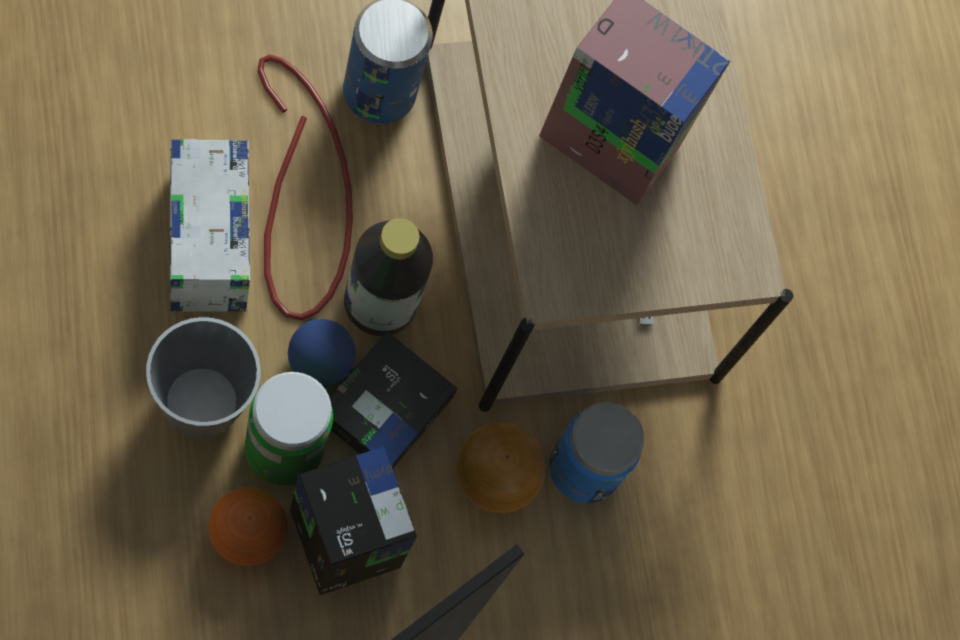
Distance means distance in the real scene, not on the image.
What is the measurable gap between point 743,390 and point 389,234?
0.369 meters

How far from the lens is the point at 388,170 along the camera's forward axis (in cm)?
179.9

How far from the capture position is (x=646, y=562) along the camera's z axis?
1718mm

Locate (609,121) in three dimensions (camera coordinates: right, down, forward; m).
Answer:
(0.095, -0.146, 1.501)

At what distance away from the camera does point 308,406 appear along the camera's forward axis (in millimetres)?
1594

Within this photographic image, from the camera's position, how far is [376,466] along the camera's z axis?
158.7 cm

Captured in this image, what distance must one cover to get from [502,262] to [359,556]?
32.8 centimetres

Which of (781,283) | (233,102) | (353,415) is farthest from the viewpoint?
(233,102)

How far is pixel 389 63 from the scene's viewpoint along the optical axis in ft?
5.574

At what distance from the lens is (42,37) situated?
179.2 cm

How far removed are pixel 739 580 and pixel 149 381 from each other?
0.523 metres

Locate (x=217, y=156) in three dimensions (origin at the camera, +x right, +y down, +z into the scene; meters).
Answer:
(-0.218, -0.136, 1.695)

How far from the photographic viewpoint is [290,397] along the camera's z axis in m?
1.595

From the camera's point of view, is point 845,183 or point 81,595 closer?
point 81,595

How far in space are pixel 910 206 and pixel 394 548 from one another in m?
0.606

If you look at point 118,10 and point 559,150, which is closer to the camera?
point 559,150

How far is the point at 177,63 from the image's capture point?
180.3cm
